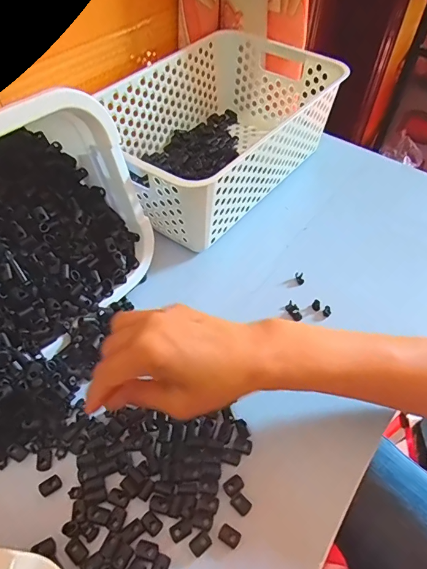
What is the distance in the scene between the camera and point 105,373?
0.269 meters

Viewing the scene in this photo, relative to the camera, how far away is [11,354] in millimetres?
325

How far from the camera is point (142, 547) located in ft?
0.892

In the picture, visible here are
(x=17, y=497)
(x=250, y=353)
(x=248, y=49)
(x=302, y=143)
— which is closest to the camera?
(x=250, y=353)

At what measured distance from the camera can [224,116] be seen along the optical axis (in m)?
0.609

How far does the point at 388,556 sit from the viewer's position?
388 mm

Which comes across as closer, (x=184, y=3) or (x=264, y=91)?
(x=184, y=3)

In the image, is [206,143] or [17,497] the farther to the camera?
[206,143]

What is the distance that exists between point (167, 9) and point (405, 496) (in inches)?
24.89

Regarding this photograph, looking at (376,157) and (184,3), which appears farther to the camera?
(376,157)

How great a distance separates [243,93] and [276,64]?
62 millimetres

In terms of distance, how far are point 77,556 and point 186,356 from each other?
158 mm

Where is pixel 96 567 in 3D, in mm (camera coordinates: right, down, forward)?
(-79, 190, 263)

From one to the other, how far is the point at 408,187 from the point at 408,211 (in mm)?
44

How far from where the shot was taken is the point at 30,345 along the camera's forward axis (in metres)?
0.340

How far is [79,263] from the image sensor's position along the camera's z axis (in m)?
0.366

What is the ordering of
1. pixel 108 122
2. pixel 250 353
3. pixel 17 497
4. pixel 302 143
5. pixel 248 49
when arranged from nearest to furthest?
pixel 250 353
pixel 17 497
pixel 108 122
pixel 302 143
pixel 248 49

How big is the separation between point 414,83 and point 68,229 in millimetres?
1475

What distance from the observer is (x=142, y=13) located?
49.2 centimetres

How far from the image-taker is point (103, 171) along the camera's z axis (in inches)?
14.54

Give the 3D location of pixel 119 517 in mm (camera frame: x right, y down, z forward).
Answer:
(-68, 168, 283)

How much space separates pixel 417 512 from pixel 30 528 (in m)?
0.346

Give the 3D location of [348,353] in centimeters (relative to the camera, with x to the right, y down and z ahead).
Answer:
(9.4, 4.8, 27.4)
